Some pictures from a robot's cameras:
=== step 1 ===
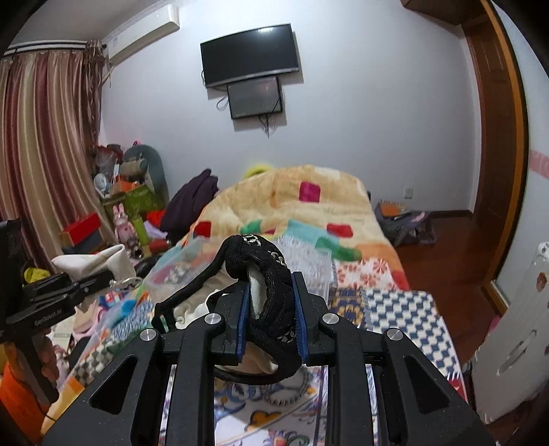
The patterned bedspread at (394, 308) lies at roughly 11.2 in from the camera.
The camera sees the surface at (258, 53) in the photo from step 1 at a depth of 46.5 in.
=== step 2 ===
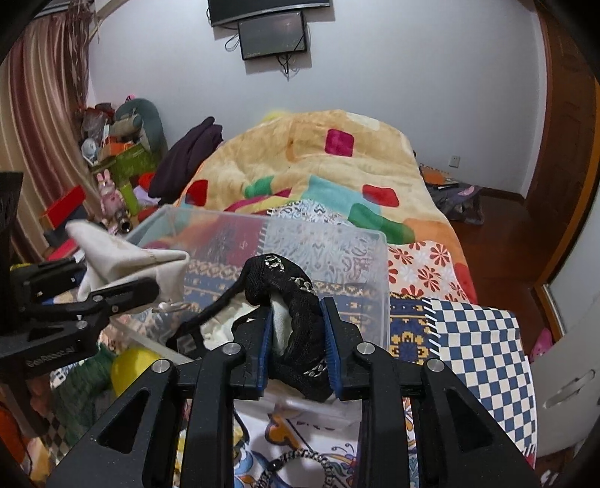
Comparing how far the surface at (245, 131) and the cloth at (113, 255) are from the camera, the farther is the surface at (245, 131).
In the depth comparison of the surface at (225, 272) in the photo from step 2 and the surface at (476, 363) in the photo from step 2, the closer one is the surface at (476, 363) in the photo from step 2.
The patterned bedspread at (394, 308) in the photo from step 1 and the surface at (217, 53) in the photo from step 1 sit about 73.1 in from each other.
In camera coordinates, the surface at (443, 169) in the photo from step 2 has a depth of 55.1 in.
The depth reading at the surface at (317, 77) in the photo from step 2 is 45.0 in.
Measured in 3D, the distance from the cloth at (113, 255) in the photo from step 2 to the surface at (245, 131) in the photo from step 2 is 30.7 in.
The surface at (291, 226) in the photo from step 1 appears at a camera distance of 25.3 in.
